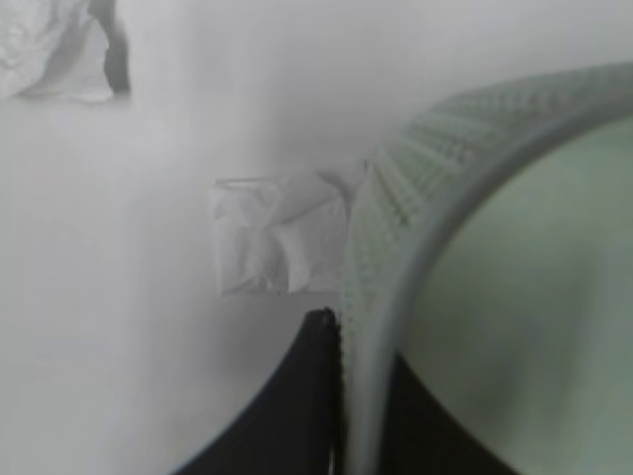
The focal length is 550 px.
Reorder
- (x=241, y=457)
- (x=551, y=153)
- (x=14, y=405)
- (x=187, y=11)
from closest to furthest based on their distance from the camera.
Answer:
(x=241, y=457) → (x=551, y=153) → (x=187, y=11) → (x=14, y=405)

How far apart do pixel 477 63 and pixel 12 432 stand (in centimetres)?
22.5

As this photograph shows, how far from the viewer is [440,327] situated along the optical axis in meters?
0.158

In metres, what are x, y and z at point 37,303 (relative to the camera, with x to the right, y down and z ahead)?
(-0.101, 0.024, 0.208)

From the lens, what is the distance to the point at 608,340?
0.165 metres

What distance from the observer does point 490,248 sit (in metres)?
0.156

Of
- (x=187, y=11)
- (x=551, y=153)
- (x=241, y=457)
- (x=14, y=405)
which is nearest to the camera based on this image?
(x=241, y=457)

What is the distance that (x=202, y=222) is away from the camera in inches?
8.10

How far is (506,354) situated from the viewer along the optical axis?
0.162 metres

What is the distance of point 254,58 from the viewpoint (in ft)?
0.626

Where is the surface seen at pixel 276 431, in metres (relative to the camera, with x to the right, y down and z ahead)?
(-0.005, 0.026, 0.077)

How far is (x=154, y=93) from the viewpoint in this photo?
190 mm

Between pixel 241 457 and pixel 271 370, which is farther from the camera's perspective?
pixel 271 370

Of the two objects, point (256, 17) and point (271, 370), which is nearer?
point (256, 17)

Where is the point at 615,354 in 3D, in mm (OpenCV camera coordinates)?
(89, 35, 166)

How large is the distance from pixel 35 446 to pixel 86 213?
98 millimetres

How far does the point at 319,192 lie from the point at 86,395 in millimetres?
120

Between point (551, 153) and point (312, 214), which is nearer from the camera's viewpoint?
point (551, 153)

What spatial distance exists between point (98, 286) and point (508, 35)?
176 millimetres

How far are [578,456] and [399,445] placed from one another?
0.126m

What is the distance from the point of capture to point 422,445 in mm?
73

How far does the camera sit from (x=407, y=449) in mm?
72
